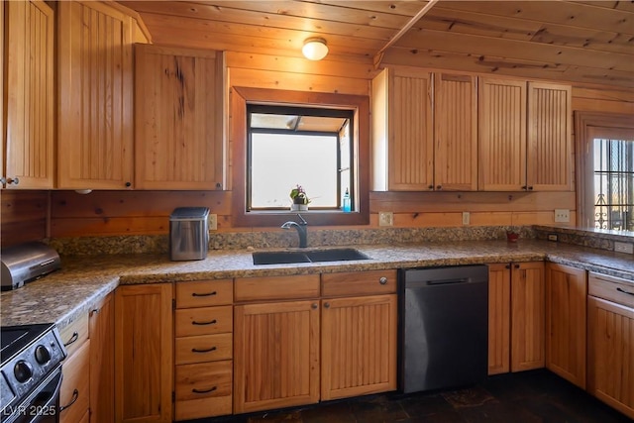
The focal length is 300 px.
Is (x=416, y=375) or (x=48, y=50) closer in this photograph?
(x=48, y=50)

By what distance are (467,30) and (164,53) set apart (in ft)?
6.92

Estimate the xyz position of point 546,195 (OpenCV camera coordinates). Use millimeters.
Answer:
(2128, -147, 2740)

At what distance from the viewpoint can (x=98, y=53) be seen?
1.56 meters

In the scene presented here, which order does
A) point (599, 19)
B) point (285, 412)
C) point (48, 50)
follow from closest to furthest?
1. point (48, 50)
2. point (285, 412)
3. point (599, 19)

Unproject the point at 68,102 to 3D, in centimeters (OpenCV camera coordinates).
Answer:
(-123, -54, 146)

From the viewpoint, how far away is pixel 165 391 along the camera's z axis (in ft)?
4.90

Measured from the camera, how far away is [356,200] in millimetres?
2363

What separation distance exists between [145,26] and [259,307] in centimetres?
190

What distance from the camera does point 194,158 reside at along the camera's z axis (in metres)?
1.80

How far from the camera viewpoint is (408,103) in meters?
2.12

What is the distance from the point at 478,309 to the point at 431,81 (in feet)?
5.22

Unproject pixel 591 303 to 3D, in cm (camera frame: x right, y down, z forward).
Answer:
(157, 53, 169)

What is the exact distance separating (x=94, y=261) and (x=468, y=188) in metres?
2.55

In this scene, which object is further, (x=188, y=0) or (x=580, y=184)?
(x=580, y=184)

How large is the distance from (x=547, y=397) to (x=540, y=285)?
26.5 inches

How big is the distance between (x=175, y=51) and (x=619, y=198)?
163 inches

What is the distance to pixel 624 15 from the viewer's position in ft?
6.92

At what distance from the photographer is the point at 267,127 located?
7.80 feet

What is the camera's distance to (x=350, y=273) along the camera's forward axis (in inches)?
66.4

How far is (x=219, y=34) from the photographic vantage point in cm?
199

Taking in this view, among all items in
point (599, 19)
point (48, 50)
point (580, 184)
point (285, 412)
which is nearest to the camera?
point (48, 50)

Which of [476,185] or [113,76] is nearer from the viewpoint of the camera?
[113,76]
